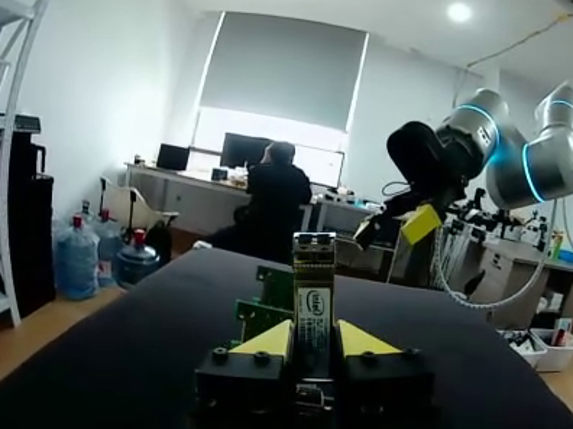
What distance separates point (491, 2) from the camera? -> around 1.419m
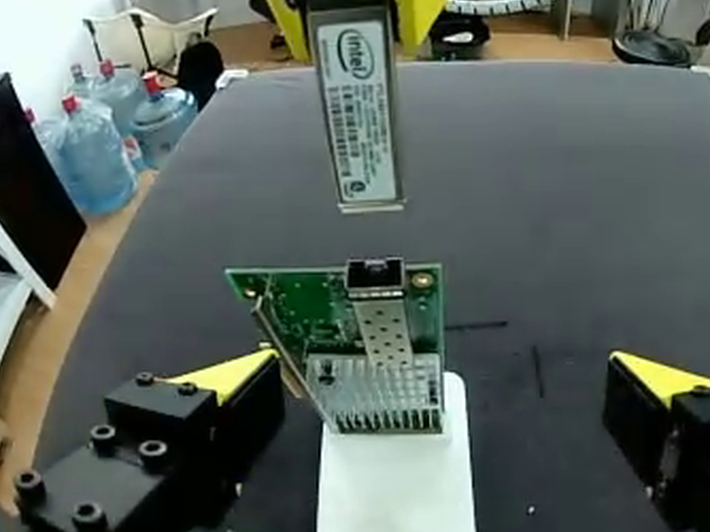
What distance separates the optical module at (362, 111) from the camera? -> around 0.095m
